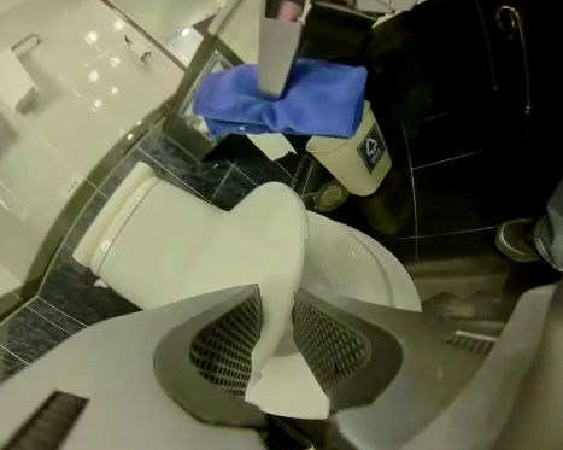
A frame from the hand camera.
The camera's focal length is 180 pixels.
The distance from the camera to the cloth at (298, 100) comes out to 5.1 inches.
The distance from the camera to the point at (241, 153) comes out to 36.1 inches.
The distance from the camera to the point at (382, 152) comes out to 25.0 inches.
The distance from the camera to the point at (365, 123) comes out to 21.2 inches.
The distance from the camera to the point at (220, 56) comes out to 11.8 inches.
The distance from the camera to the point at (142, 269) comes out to 17.6 inches.
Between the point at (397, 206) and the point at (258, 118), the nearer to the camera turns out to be the point at (258, 118).
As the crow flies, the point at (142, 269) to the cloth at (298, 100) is 22.4 inches.
